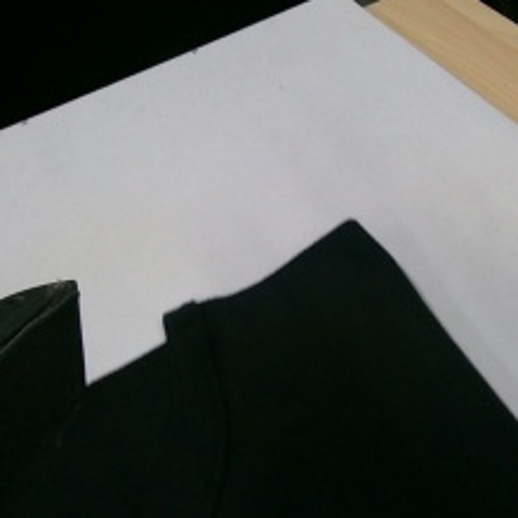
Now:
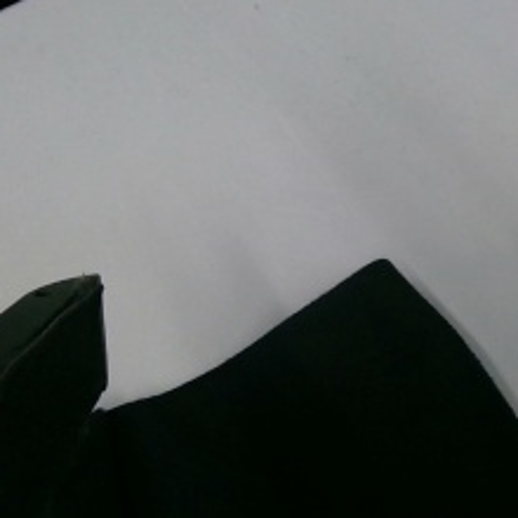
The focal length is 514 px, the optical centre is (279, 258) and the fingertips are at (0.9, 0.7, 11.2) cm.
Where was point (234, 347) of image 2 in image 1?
[249, 281]
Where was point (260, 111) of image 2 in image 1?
[280, 148]
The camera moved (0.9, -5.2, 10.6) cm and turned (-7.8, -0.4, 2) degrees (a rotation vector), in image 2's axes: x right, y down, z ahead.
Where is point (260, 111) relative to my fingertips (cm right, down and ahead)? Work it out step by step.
Match in image 1: (280, 148)
Lens distortion: small
Without the rotation = (280, 148) rotated by (7.8, 0.4, -2) degrees = (278, 72)
Shift in y = 72 - 111 = -39 px
Pixels from centre = 72 - 258 = -186 px
Depth = (focal length * move down - pixels from centre * move ahead) / shift = (514 * (-5.2) - (-186) * 10.6) / (-39) = (-2672.8 - (-1971.6)) / (-39) = -701.2 / (-39) = 18.0 cm
Right of the camera = (x - centre x) * depth / focal length = (260 - 279) * 18.0 / 514 = -0.7 cm
Down from the camera = (y - centre y) * depth / focal length = (111 - 258) * 18.0 / 514 = -5.1 cm
From the fingertips = (right, down, depth) - fingertips = (-0.7, -5.1, 18.0) - (0.9, 0.7, 11.2) = (-1.6, -5.8, 6.8) cm
Would the fingertips close on that exact spot? no
